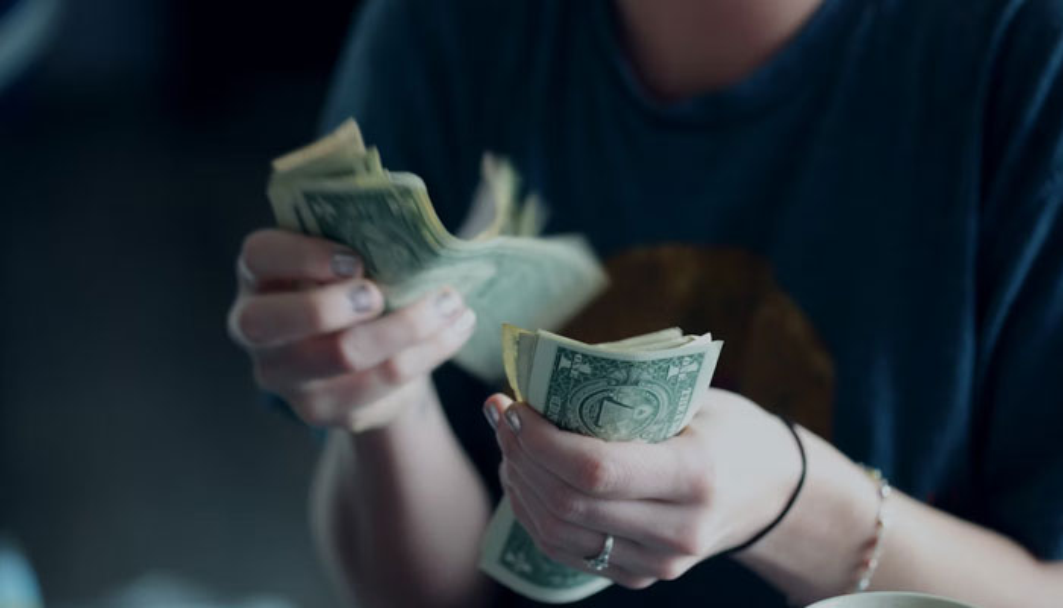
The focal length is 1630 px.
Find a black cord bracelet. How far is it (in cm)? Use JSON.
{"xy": [791, 497], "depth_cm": 66.6}
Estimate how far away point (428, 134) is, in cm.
89.4
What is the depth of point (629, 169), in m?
0.86
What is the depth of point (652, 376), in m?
0.59
